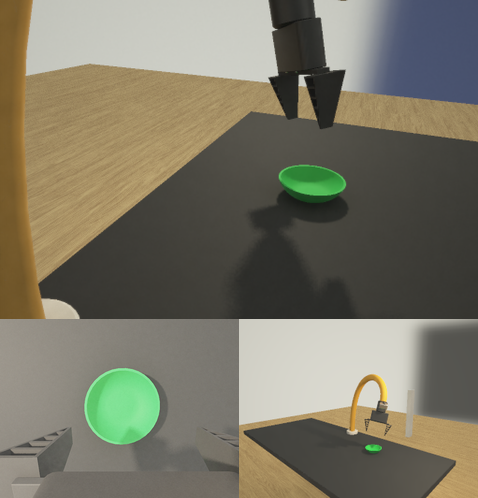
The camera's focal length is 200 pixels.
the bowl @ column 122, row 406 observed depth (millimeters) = 280
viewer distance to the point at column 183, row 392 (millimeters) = 299
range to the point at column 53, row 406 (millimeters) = 266
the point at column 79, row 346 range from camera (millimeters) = 263
